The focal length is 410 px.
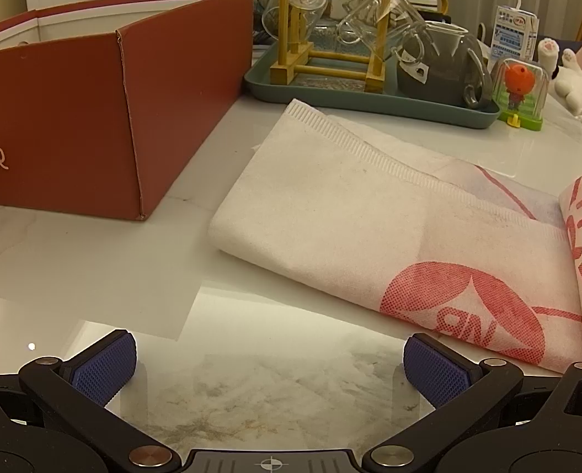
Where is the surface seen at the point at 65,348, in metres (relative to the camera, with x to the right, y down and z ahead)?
(-0.092, 0.046, 0.147)

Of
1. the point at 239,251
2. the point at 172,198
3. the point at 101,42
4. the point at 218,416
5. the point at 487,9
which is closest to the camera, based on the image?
the point at 218,416

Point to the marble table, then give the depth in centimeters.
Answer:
(51, 276), 17.9 centimeters

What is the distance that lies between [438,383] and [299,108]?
211mm

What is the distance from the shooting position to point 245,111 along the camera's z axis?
0.344 meters

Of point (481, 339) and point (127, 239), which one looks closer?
point (481, 339)

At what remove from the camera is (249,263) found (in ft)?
0.638

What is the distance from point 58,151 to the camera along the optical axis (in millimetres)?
191

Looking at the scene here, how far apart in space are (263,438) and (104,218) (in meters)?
0.153

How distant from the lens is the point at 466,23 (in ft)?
7.823

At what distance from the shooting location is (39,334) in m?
0.151

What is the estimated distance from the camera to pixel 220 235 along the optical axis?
198 millimetres

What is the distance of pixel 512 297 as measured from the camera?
17.0 centimetres

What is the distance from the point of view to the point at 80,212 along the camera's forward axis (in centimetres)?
21.5

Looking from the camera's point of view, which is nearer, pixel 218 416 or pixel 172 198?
pixel 218 416

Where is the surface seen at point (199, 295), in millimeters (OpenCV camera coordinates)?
(-40, 26, 176)

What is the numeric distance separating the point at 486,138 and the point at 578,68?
1.484m

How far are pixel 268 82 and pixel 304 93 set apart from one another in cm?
6.6

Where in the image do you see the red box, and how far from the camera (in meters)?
(51, 121), 0.179 meters
